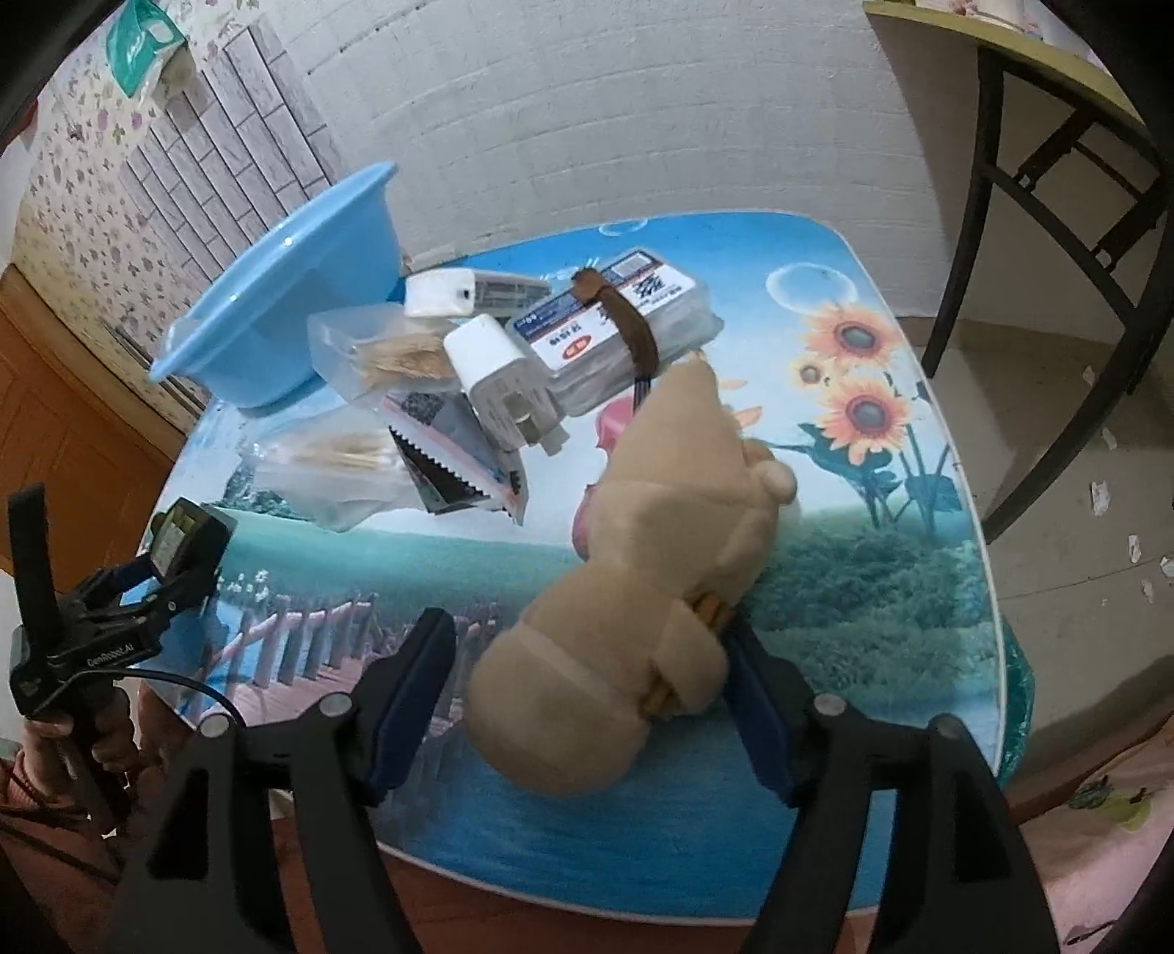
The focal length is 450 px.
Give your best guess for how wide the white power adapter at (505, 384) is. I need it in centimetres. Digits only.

2.9

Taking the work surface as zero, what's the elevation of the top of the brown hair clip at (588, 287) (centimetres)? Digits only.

3.3

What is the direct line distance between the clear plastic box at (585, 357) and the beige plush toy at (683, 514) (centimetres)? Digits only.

8.6

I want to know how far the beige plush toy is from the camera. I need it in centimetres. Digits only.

9.5

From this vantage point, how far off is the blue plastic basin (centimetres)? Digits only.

20.3

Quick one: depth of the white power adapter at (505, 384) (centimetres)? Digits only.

15.2

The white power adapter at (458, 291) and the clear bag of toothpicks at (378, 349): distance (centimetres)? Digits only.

5.6

